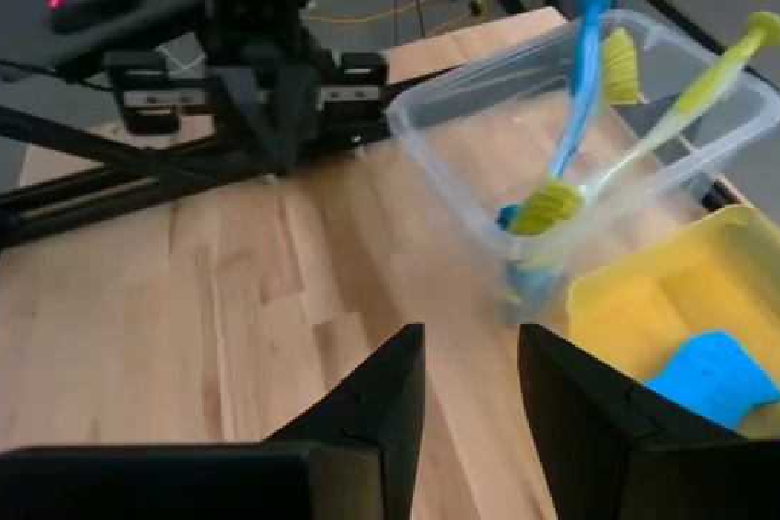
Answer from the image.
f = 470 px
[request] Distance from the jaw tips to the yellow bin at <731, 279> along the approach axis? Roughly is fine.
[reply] 29 centimetres
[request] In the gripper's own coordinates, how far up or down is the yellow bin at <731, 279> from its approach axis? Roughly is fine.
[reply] 11 centimetres down
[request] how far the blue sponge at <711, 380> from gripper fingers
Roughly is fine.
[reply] 33 centimetres
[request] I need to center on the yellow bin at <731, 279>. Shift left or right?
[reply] right
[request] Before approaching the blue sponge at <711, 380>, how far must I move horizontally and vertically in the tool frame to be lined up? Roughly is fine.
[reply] 20 centimetres right; 16 centimetres down
